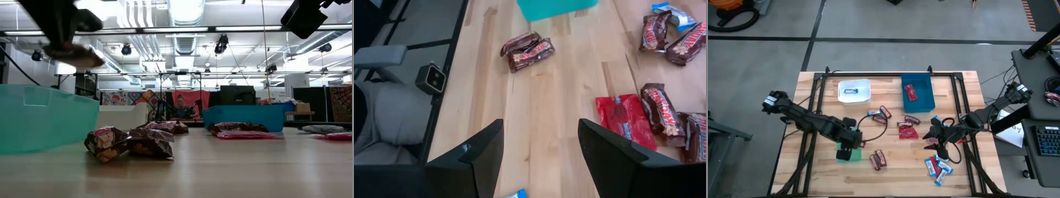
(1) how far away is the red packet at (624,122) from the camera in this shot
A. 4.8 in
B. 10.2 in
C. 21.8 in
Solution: B. 10.2 in
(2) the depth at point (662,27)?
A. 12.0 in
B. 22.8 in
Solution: A. 12.0 in
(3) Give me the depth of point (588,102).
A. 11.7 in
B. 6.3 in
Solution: A. 11.7 in
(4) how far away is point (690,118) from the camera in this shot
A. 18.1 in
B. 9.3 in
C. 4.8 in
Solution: B. 9.3 in
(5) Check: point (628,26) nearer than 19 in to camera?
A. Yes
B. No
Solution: A. Yes
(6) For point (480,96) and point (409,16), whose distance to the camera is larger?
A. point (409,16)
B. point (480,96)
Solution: A. point (409,16)
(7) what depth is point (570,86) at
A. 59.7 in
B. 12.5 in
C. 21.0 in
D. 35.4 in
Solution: B. 12.5 in
